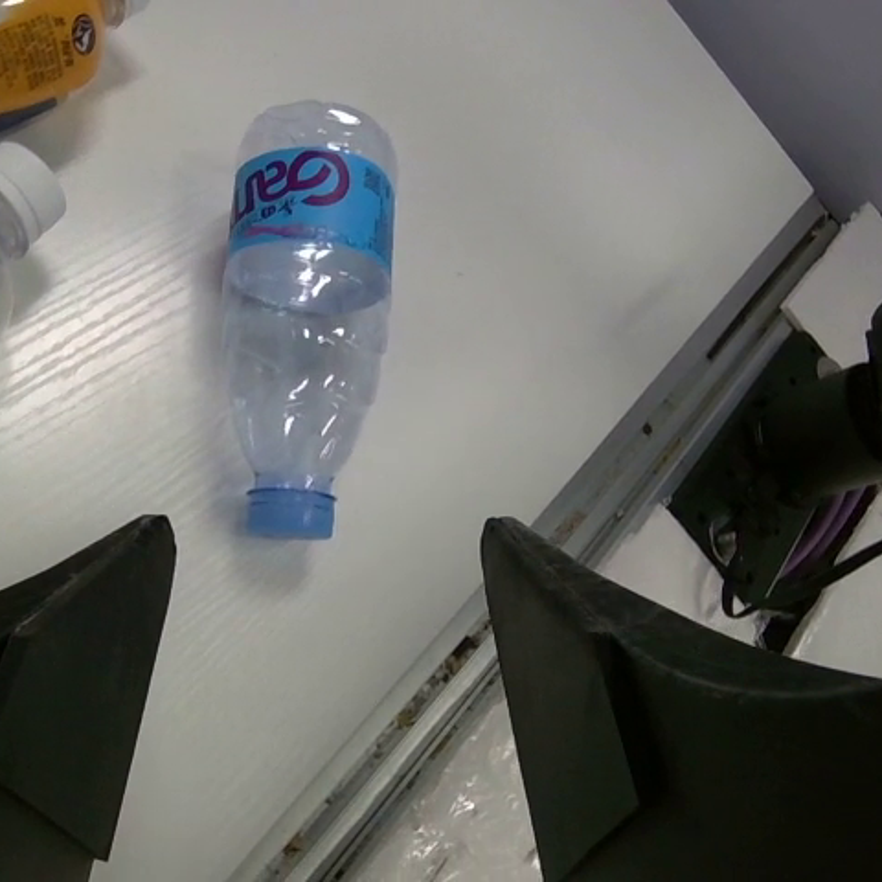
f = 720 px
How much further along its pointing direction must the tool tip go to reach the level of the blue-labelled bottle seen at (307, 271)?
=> roughly 125 mm
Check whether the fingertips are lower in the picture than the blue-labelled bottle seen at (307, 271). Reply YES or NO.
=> YES
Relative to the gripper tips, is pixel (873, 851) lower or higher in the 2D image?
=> lower
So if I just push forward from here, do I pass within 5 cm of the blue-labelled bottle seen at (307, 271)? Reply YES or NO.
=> YES
